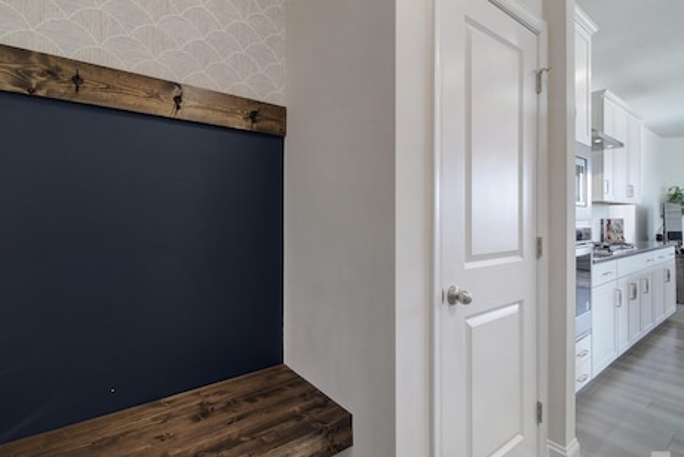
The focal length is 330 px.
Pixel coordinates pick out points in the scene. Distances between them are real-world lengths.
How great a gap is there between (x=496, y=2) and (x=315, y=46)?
2.46 feet

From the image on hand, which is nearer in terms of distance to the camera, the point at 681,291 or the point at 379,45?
the point at 379,45

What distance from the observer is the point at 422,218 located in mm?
1095

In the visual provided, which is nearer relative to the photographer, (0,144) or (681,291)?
(0,144)

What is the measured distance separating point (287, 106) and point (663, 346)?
13.3 ft

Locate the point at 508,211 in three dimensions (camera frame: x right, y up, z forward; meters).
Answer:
(0.70, 0.08, 1.43)

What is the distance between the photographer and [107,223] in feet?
3.91

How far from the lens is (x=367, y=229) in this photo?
1119 millimetres

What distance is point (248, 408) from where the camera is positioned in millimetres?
1254

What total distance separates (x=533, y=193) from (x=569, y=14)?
0.86 metres

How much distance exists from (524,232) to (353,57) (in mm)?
1056

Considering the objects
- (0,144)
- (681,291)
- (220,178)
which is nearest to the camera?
(0,144)

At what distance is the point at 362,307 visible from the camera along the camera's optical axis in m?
1.14

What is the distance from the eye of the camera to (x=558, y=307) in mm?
1597

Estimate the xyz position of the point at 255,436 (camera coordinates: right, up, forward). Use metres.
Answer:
(-0.29, -0.69, 1.09)

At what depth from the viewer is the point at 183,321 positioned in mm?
1358

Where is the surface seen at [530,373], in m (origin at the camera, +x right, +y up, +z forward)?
(0.85, -0.66, 1.56)

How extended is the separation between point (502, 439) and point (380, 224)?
1105 millimetres

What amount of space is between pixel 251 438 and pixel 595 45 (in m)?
3.86

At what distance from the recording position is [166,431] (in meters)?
1.11

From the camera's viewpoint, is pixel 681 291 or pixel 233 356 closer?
pixel 233 356

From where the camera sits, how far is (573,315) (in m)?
1.61

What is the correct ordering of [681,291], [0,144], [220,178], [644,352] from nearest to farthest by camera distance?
1. [0,144]
2. [220,178]
3. [644,352]
4. [681,291]
